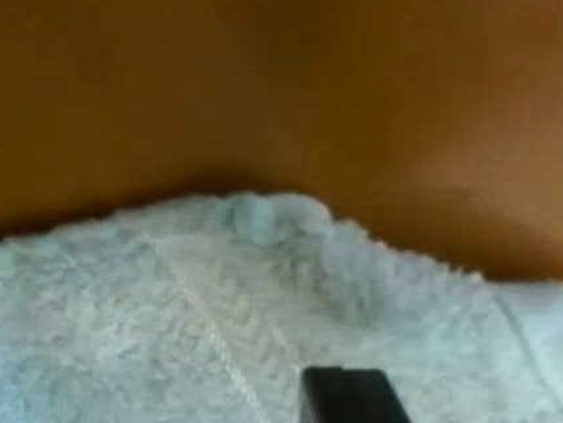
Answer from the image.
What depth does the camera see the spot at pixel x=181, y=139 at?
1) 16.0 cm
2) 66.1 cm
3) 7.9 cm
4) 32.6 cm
1

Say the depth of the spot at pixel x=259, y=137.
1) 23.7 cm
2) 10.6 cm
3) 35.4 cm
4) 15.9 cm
4

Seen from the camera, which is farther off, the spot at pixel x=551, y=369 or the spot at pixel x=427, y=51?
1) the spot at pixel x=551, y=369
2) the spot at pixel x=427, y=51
1

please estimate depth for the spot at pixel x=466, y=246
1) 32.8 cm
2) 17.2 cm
2

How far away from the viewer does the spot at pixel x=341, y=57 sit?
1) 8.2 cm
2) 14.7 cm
2

